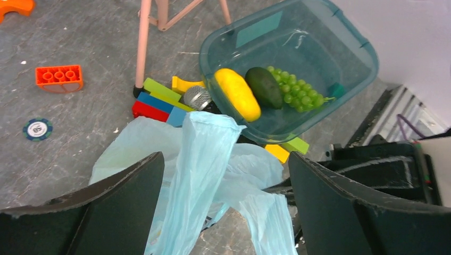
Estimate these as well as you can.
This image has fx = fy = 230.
Starting your eye at the green fruit located at (262, 82) in the image and moving it to the poker chip located at (38, 128), does your gaze move right or left? Answer: Left
To put a marker next to the poker chip located at (38, 128) on the side nearest the green fruit located at (262, 82), should it go on the right or left of the poker chip located at (38, 128) in the photo? Answer: Right
Cropping slivers off the image's upper edge, which object is lost sooner, the poker chip located at (38, 128) or the green fruit located at (262, 82)? Answer: The green fruit
